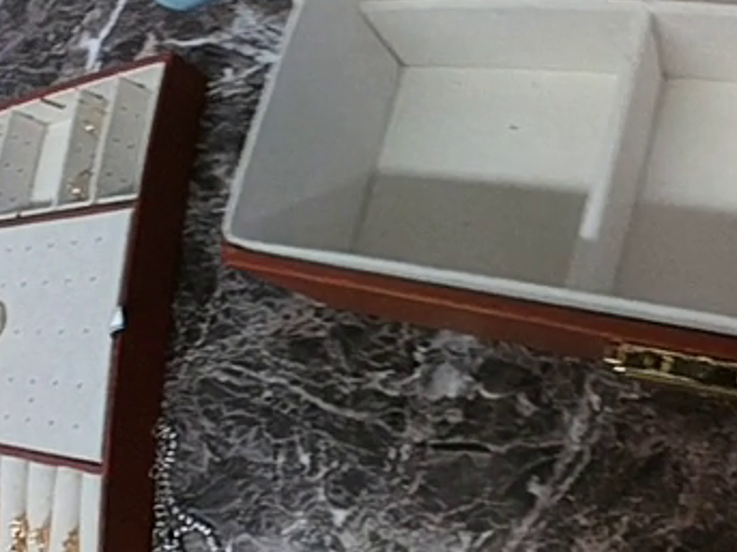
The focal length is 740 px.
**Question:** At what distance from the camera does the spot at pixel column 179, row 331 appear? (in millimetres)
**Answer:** 255 mm

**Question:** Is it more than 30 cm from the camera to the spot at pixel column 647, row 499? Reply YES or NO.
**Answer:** NO

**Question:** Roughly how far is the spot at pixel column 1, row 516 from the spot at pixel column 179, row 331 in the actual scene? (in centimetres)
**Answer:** 10.3 cm

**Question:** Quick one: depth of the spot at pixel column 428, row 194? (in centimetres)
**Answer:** 21.7 cm

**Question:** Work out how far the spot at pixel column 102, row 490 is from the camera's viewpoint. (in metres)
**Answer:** 0.226 m

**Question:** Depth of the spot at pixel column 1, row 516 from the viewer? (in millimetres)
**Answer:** 247 mm

